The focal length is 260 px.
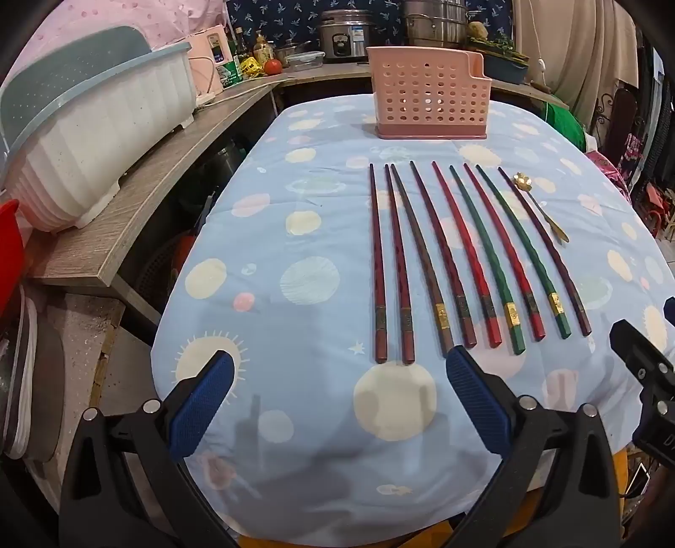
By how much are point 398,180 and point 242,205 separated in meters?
0.186

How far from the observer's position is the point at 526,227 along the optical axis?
0.214m

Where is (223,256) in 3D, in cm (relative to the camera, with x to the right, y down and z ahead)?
(-11.5, -1.7, 24.2)

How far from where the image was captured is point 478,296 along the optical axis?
0.179 meters

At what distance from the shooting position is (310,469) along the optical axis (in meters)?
0.124

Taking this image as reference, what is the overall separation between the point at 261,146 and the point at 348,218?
263mm

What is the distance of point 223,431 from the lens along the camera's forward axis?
141 millimetres

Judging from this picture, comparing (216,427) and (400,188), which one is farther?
(400,188)

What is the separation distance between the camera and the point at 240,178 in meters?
0.334

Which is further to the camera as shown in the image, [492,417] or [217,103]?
[217,103]

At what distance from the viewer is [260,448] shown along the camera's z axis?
134 mm

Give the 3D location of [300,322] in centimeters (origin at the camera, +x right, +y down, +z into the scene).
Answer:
(-2.8, 3.6, 18.8)

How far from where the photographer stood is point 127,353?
0.776 feet

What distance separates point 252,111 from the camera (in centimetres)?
66.9

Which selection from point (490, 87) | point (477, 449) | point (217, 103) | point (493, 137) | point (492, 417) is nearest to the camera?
point (492, 417)

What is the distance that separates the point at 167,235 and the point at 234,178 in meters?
0.423

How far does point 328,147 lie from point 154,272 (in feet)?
1.649
